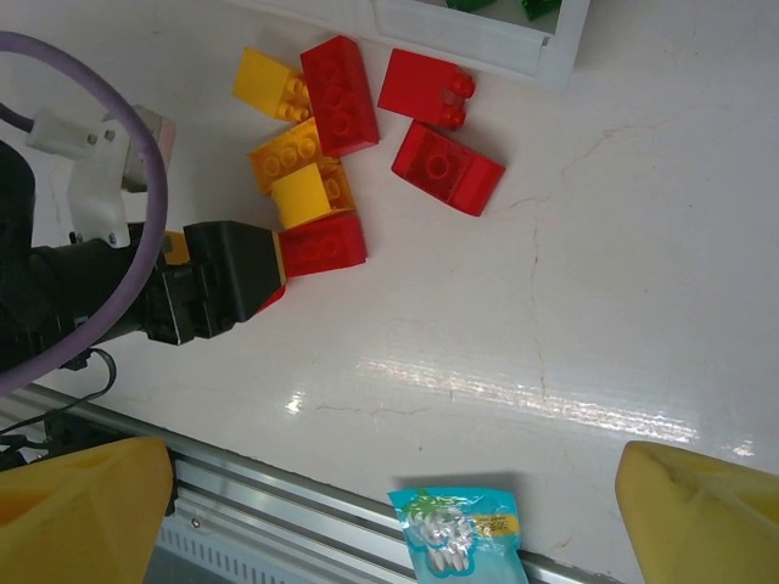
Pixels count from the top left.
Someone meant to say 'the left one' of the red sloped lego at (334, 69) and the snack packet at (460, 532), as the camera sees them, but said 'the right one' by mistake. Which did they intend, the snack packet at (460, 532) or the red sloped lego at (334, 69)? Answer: The red sloped lego.
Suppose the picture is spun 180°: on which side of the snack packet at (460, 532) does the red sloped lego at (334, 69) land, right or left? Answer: Right.
